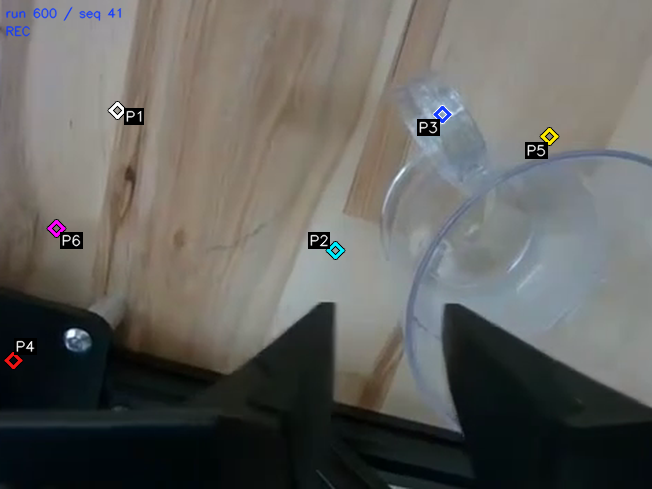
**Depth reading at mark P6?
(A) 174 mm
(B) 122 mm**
(A)

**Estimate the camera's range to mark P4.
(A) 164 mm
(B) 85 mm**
(A)

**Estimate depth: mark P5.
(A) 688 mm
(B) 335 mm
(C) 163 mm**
(C)

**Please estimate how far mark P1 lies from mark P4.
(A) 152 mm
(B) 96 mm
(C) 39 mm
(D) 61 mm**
(B)

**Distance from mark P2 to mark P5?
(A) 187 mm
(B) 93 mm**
(B)

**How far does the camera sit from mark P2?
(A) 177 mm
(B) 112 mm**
(A)

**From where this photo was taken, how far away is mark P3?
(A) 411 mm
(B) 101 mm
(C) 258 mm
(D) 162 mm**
(D)

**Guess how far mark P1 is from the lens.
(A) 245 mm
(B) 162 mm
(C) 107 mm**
(B)

